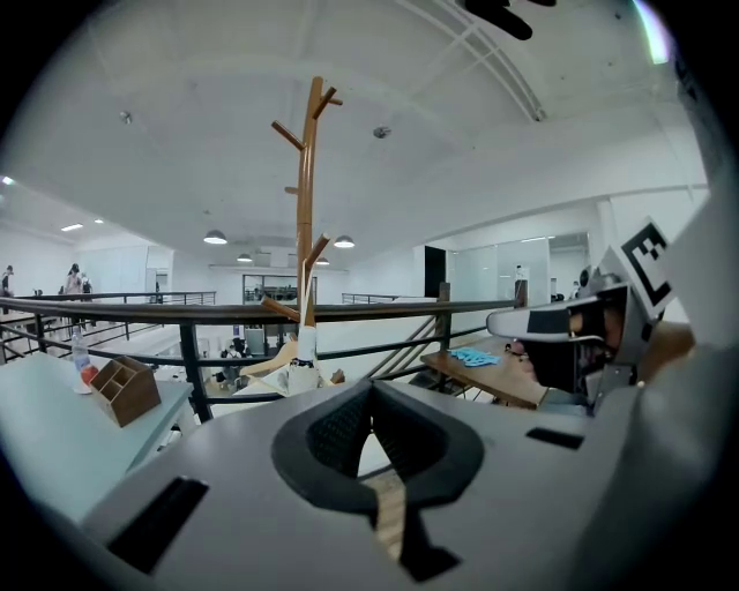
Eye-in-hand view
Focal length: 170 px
Which is further off, point x=475, y=359 or point x=434, y=204? -> It's point x=434, y=204.
What's the 3D distance point x=351, y=151 to point x=475, y=359? Roughly is fine. -> I get 3.4m.
Which is closer: point x=351, y=151, point x=417, y=201? -> Point x=351, y=151 is in front.
Please identify which of point x=244, y=217 and point x=443, y=171 is nearest the camera. -> It's point x=443, y=171.
So how far away from us is point x=248, y=217 in this picture? Roughly is fine. -> I'd say 3.9m.
